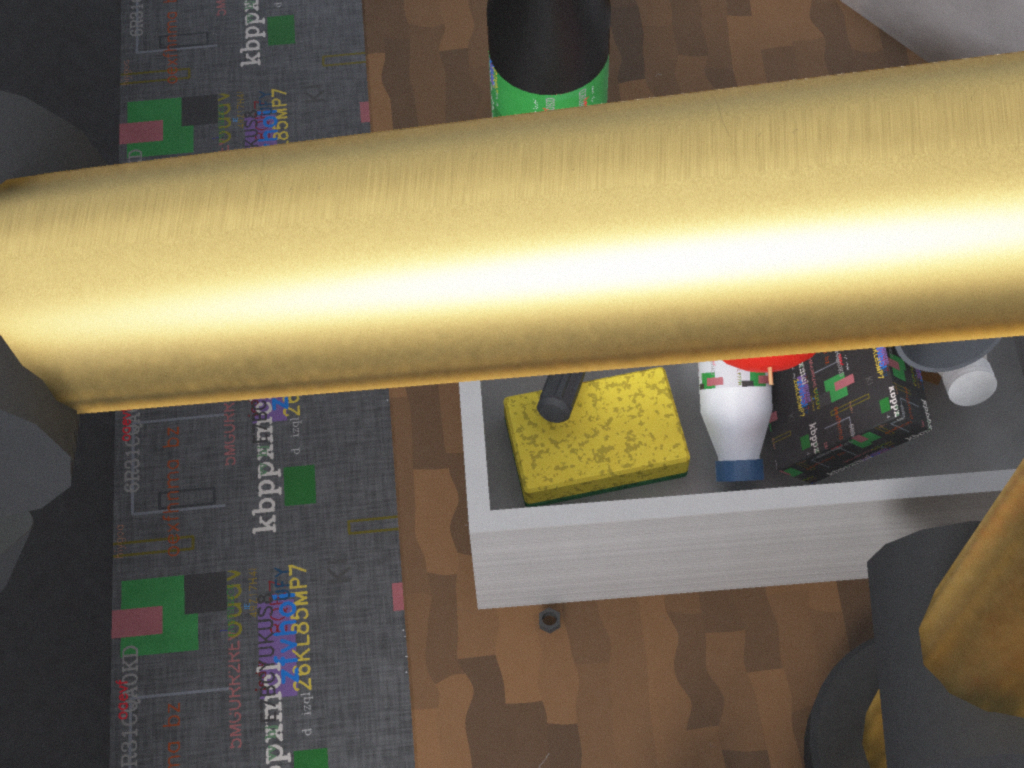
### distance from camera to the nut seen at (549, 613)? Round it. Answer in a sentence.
That's 106 cm.

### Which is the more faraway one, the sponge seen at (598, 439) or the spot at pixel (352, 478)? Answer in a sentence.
My answer is the spot at pixel (352, 478).

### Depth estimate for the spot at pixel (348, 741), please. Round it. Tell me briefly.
Around 172 cm.

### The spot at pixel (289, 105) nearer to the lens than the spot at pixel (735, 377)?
No

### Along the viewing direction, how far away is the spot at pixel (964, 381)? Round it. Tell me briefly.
105 cm from the camera.

